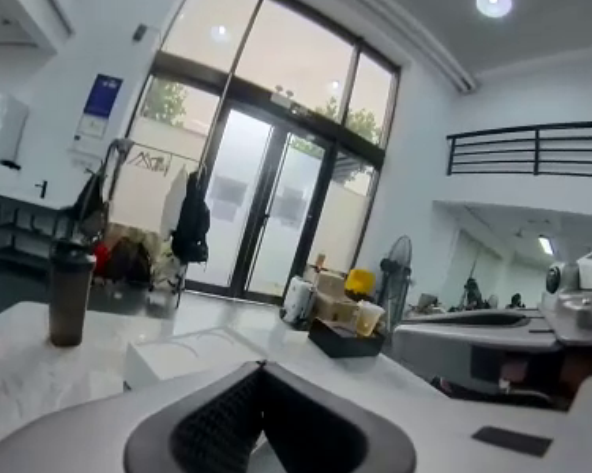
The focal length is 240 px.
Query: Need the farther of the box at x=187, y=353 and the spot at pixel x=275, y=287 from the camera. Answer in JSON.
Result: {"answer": "spot at pixel x=275, y=287"}
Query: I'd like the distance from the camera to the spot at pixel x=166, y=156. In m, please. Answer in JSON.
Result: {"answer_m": 2.17}
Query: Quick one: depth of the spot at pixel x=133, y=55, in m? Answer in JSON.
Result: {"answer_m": 1.81}
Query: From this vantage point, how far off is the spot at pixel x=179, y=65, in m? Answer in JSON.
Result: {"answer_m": 2.25}
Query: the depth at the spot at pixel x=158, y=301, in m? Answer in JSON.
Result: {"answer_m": 2.13}
